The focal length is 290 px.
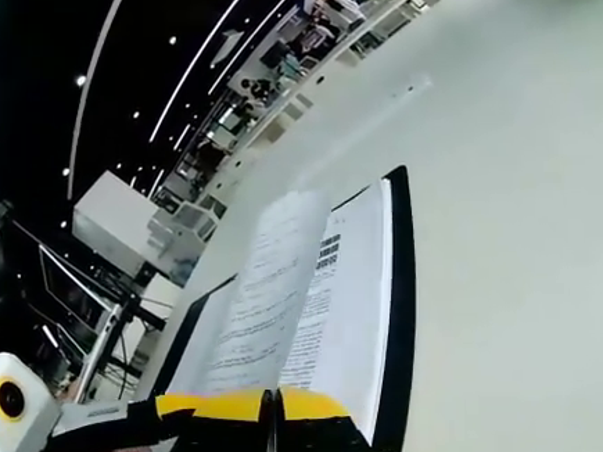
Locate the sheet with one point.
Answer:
(273, 276)

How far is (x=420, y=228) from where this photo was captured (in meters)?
0.186

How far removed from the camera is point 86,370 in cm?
44.2

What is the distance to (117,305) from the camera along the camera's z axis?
0.554 meters

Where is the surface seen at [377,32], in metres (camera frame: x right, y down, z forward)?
(1.104, -2.648, 3.270)

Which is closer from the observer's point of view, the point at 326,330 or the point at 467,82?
the point at 326,330

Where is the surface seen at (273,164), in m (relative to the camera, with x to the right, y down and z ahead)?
(-0.073, -0.171, 0.796)

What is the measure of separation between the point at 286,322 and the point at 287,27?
5.281 meters

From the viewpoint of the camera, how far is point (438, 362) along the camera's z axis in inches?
4.49

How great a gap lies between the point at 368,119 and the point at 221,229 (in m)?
0.552

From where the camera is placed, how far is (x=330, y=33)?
3.855 meters

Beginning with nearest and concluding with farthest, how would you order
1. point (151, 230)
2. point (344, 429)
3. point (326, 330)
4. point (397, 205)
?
point (344, 429) < point (326, 330) < point (397, 205) < point (151, 230)

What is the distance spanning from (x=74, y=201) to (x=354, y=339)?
524.6 cm

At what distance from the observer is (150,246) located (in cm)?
406.1

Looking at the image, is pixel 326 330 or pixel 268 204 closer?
pixel 326 330

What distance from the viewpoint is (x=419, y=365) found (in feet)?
0.397

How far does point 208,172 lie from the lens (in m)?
5.052

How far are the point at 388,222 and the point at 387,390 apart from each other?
0.122m
